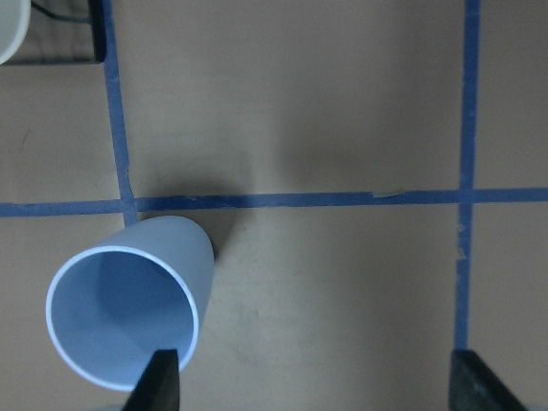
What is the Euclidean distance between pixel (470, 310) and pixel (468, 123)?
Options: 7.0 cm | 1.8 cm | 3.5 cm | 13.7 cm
13.7 cm
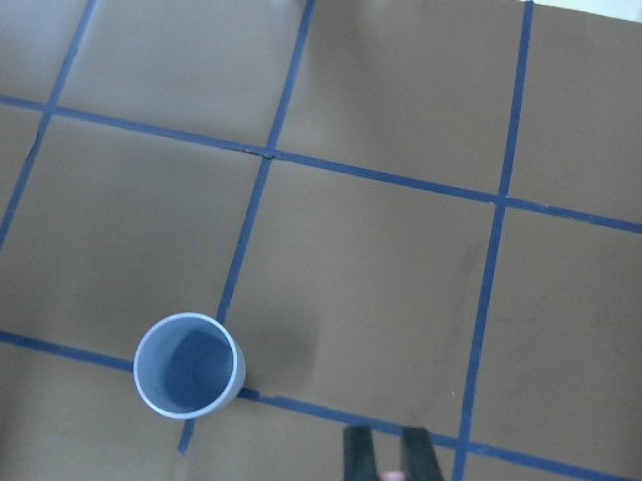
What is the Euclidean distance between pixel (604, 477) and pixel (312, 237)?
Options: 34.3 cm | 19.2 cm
34.3 cm
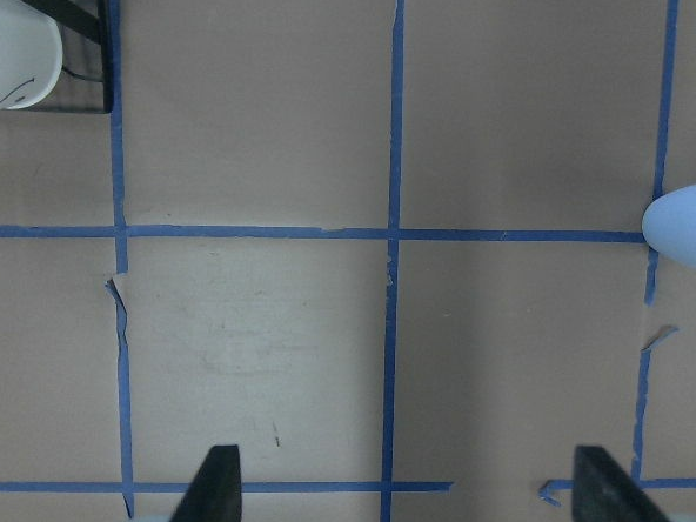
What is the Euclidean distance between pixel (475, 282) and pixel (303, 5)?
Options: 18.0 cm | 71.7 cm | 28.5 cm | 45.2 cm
28.5 cm
